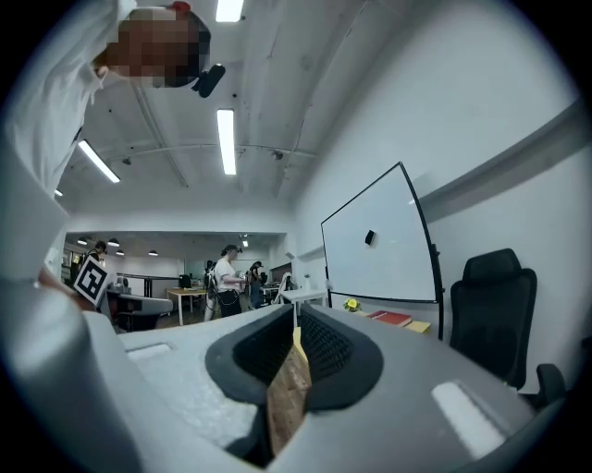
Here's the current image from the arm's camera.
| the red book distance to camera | 2.1 ft. |
